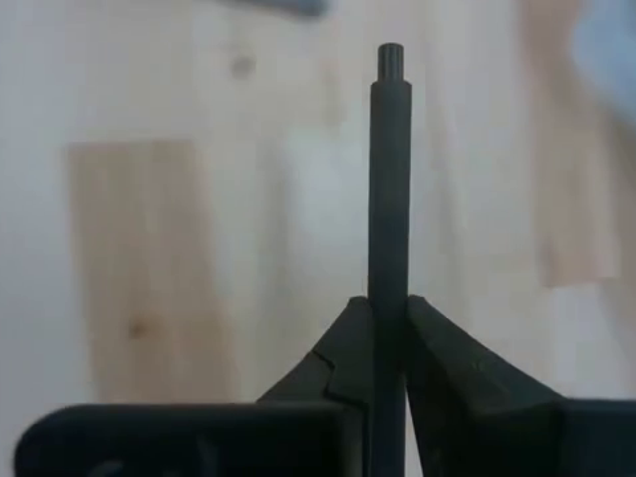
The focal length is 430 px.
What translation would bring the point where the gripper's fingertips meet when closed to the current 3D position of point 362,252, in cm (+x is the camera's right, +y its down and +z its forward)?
(0.0, -1.4, 5.0)

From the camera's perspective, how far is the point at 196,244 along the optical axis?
0.467 feet

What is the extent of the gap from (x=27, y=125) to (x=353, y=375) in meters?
0.123

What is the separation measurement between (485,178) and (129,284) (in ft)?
0.459

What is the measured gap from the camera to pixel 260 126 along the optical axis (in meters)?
0.149

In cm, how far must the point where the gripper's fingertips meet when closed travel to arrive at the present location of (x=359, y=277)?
5.0

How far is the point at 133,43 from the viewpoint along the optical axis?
0.139 meters

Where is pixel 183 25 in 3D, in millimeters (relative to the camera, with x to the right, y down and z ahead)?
(-44, -70, 143)

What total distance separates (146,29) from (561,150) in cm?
17.4

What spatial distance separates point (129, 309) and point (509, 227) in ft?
0.487

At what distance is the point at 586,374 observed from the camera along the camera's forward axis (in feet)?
0.619

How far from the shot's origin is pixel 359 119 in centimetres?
16.0

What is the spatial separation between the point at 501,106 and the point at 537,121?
0.020 meters

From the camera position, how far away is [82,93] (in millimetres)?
134

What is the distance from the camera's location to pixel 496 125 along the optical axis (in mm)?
178

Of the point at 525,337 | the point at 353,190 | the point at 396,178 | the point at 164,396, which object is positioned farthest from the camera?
the point at 525,337

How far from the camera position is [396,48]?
95mm

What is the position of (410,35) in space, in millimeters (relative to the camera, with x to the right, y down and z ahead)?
(36, -80, 167)

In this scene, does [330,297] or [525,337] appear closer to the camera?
[330,297]

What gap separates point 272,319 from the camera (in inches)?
5.85

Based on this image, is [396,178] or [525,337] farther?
[525,337]

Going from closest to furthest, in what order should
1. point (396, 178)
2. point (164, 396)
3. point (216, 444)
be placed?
point (216, 444) < point (396, 178) < point (164, 396)

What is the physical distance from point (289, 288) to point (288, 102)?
2.56 inches

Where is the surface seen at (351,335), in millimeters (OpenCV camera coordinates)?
(7, 19, 82)

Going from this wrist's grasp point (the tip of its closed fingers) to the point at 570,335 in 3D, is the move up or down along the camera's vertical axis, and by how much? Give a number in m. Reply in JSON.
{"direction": "down", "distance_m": 0.025}

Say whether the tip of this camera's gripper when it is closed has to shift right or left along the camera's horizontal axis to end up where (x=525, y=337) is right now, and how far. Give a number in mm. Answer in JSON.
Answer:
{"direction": "right", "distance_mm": 73}

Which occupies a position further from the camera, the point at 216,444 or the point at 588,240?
the point at 588,240
